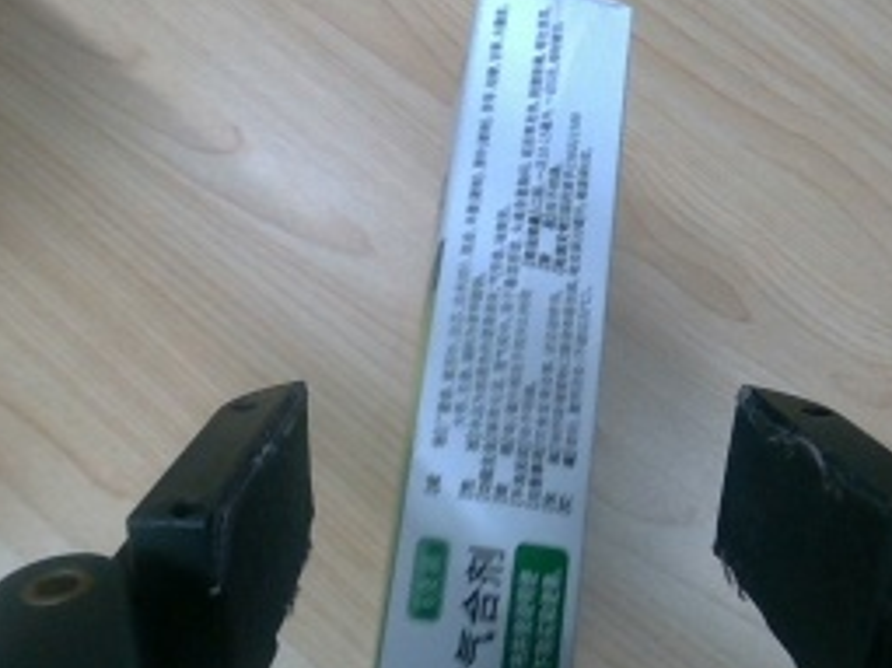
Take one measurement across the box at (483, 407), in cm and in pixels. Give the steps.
Physical span ≈ 2.7 cm
Edge pixels: (416, 398), (596, 424)
Apparent span = sqrt((596 - 416)^2 + (424 - 398)^2) = 182 px
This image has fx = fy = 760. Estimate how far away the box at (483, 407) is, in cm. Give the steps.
Distance = focal length * physical span / apparent span = 760 * 2.7 / 182 = 11.3 cm
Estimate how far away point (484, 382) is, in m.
0.114
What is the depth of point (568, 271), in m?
0.120
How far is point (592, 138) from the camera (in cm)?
12.6
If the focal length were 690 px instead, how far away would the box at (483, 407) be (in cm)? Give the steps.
Distance = focal length * physical span / apparent span = 690 * 2.7 / 182 = 10.2 cm
